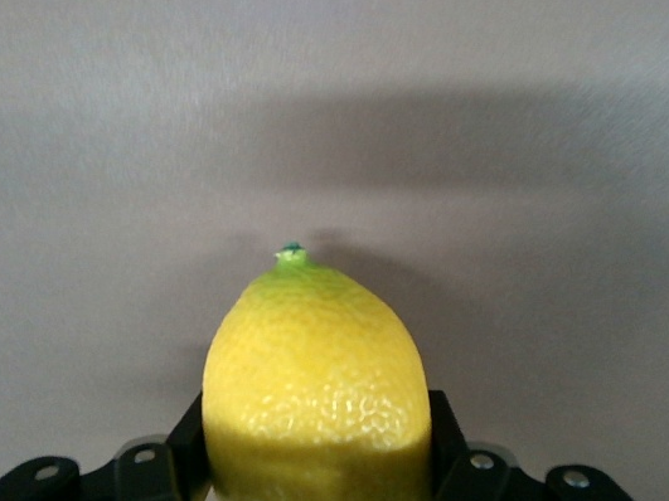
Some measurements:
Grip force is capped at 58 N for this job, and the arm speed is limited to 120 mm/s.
Identify the one closer to the camera: the lemon at pixel (316, 404) or the spot at (376, 125). -> The lemon at pixel (316, 404) is closer to the camera.
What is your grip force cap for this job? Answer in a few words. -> 58 N
30 centimeters — is the spot at (368, 222) closer than that to the camera? -> Yes
In this photo, does the spot at (337, 355) lie less than 29 centimeters from the point the shot was taken from? -> Yes
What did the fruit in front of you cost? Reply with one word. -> Unknown
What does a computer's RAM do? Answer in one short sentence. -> It temporarily holds the data and programs the computer is currently using.
Tell me the depth offset from the spot at (255, 164) to the spot at (74, 444). I need it in cm. No need to be exact. -> That's about 3 centimeters.
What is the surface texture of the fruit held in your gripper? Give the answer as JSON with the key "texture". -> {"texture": "dimpled"}
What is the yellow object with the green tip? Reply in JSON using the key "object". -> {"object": "lemon"}
